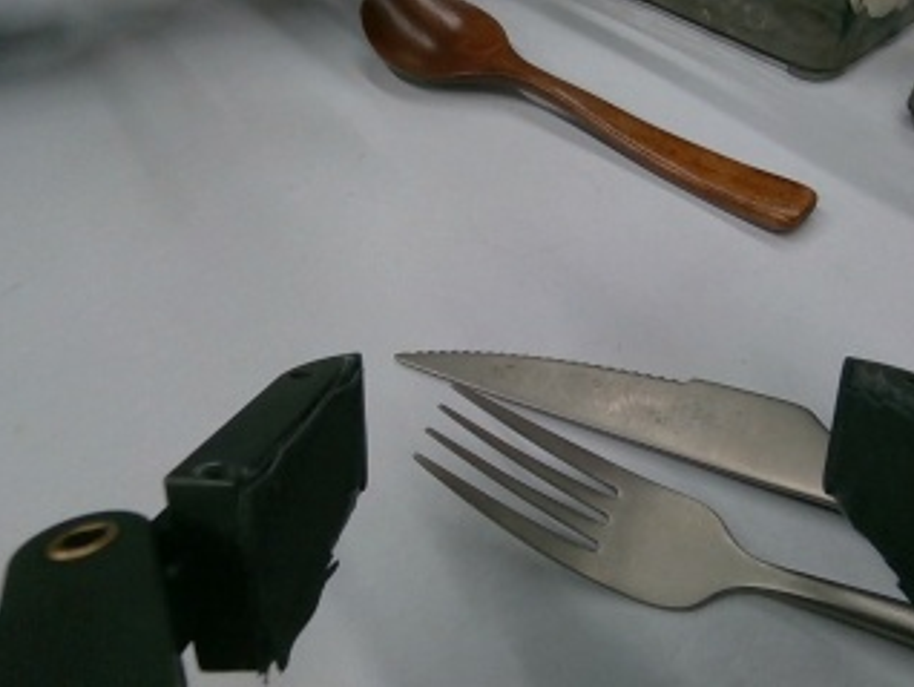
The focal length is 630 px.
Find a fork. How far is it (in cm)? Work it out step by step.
Pixel: (653, 547)
Edge pixels: (661, 604), (709, 505)
Size in the image = sqrt((709 - 661)^2 + (604 - 505)^2) = 110 px
Physical size: about 2.1 cm
Distance from the camera = focal length * physical size / size in the image = 630 * 2.1 / 110 = 12.0 cm
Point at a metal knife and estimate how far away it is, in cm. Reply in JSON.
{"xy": [748, 435], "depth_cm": 13.2}
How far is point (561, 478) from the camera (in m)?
0.13
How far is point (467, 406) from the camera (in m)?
0.15
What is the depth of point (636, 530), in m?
0.12
